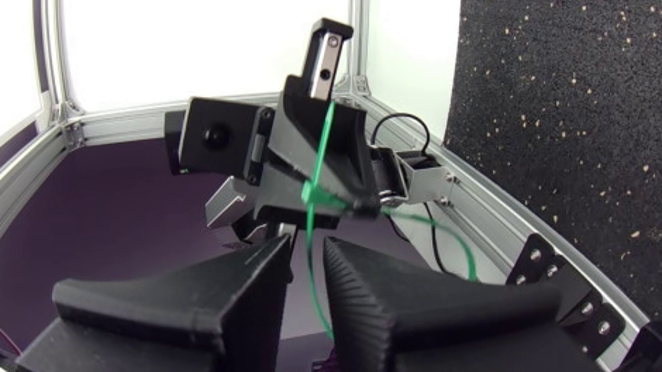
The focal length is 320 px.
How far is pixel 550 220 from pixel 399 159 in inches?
9.32

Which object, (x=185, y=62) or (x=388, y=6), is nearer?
(x=388, y=6)

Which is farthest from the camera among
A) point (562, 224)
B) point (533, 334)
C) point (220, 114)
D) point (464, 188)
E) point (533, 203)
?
point (464, 188)

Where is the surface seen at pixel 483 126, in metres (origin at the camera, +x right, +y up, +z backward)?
(0.206, 0.076, -0.390)

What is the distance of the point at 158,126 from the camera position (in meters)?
0.66

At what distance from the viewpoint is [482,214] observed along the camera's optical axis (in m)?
0.39

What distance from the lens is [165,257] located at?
1498 millimetres

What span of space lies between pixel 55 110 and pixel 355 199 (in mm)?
799

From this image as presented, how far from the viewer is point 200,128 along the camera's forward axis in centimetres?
18.2

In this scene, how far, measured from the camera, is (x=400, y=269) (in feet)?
0.23

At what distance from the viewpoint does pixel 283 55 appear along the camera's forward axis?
714mm

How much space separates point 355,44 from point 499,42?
0.45 m

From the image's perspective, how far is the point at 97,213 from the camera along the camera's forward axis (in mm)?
1643

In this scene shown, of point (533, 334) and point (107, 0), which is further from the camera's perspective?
point (107, 0)

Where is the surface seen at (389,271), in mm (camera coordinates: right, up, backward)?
(13, -19, -68)

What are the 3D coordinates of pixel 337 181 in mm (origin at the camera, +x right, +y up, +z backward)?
(2, 2, -116)

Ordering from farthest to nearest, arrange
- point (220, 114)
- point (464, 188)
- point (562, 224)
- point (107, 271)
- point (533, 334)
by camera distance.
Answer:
point (107, 271)
point (464, 188)
point (562, 224)
point (220, 114)
point (533, 334)

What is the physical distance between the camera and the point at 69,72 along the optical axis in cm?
54.9

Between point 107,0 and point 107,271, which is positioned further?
point 107,271

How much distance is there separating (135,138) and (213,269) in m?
0.75

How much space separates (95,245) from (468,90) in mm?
1888

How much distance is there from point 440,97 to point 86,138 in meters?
0.78

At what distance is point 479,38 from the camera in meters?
0.36
